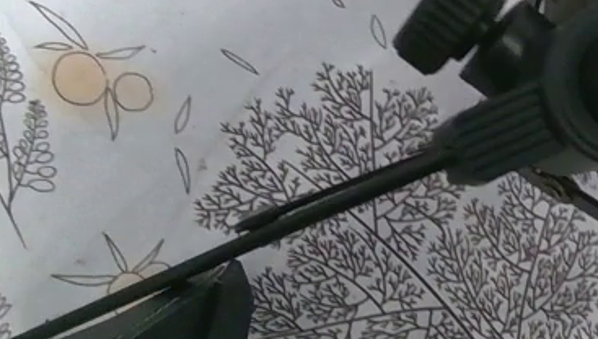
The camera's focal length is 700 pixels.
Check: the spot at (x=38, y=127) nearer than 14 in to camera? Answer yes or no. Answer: yes
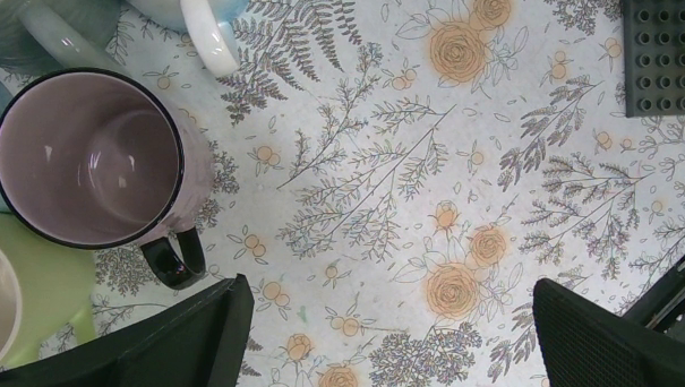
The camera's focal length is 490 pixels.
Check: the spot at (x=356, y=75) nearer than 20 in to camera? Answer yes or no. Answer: yes
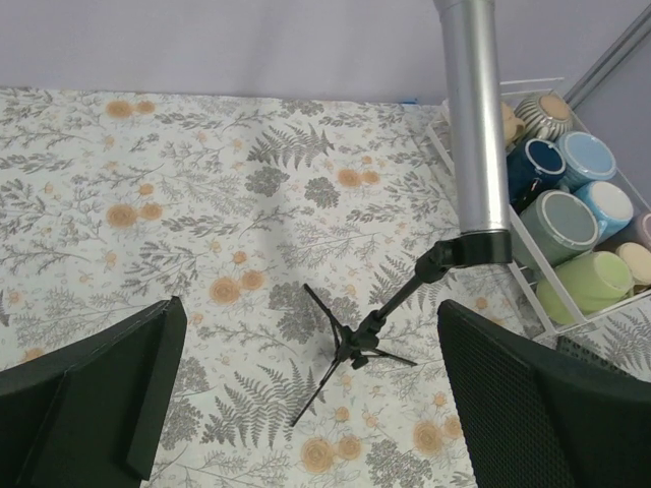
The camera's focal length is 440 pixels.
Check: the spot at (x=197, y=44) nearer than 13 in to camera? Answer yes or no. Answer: no
